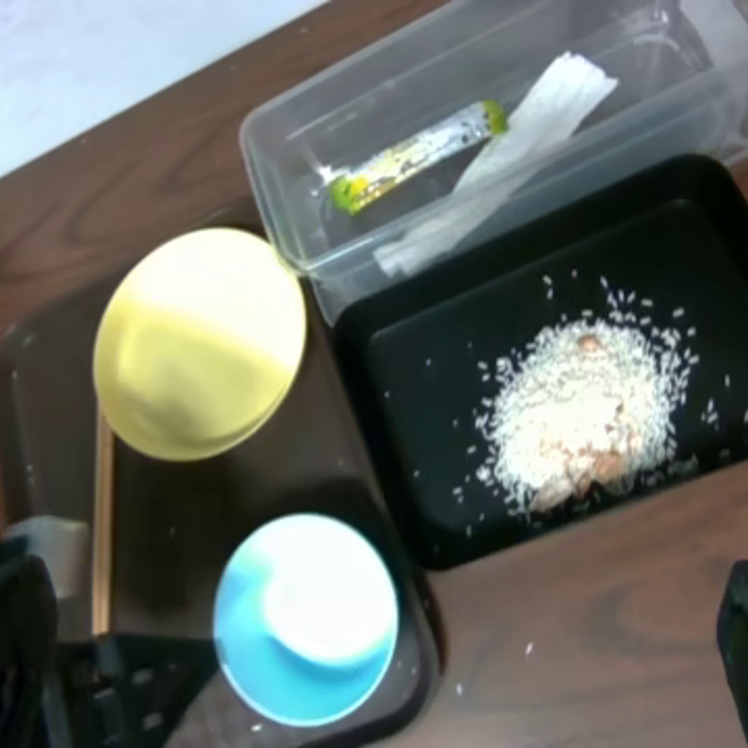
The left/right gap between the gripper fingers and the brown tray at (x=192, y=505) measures 14.1 cm to the left.
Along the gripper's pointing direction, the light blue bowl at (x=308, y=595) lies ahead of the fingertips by 27.4 cm.
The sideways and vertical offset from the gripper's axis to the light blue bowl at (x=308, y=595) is 4.8 cm to the left and 25.1 cm down.
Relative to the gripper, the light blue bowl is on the left.
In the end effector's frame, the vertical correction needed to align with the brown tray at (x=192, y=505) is 22.8 cm down.
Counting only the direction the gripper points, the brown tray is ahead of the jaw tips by 34.2 cm.
